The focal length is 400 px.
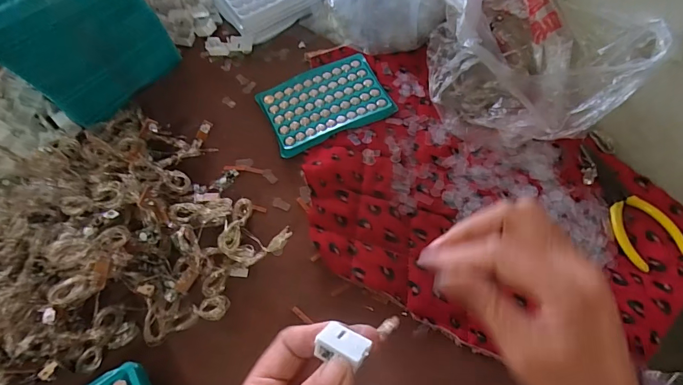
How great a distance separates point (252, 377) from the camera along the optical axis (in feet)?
0.789

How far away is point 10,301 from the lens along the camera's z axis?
1.010 feet

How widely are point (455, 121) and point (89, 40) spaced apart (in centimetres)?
37.5

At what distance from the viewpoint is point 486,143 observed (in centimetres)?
39.2

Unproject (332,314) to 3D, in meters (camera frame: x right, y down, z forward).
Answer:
(-0.008, 0.101, 0.330)

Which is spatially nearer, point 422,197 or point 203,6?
point 422,197

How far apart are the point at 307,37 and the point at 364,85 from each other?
110 mm

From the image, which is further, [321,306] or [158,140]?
[158,140]

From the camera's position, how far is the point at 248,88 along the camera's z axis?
0.454 meters

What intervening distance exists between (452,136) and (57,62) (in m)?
0.389

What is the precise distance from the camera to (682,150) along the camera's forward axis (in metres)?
0.334

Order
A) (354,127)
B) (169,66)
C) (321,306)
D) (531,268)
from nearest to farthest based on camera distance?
(531,268)
(321,306)
(354,127)
(169,66)

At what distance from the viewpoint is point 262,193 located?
0.387 m

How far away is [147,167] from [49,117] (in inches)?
5.97

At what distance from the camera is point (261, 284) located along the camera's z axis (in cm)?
34.5

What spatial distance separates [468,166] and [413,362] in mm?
186

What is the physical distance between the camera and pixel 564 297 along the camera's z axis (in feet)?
0.663

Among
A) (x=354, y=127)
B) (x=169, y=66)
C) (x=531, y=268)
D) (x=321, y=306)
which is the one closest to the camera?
(x=531, y=268)

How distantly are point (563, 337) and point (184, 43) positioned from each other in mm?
493

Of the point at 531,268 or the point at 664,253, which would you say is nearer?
the point at 531,268

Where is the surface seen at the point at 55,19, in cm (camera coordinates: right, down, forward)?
(-25.6, -15.5, 35.8)

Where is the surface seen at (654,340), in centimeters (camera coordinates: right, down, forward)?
(24.6, 11.6, 31.2)

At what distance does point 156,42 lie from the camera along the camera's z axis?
0.440 m
